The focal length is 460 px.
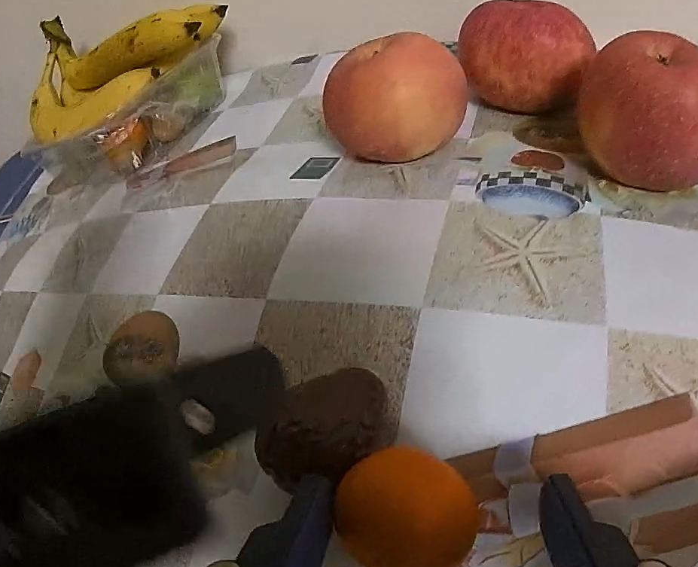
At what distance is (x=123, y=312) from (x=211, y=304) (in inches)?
2.41

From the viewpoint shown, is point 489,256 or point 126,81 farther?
point 126,81

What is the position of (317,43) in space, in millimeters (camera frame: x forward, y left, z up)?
(359, 35, 206)

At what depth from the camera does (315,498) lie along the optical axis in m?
0.101

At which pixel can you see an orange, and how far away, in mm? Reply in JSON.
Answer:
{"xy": [409, 515], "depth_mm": 98}

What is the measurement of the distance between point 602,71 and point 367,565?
0.214m

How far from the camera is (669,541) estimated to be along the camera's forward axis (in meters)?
0.097

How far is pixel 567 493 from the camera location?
0.305 ft

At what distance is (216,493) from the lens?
154 mm

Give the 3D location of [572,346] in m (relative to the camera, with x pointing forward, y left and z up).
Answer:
(0.142, -0.075, -0.020)

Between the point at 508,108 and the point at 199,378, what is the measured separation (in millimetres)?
233

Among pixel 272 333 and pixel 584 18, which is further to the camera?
pixel 584 18

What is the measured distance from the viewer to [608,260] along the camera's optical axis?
0.161 m

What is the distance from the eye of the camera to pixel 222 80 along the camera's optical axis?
0.394 metres

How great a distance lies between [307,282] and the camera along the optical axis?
0.637 feet

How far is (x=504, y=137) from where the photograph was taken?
0.236m

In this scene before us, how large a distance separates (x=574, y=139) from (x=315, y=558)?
0.234 m

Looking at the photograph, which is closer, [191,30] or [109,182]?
[191,30]
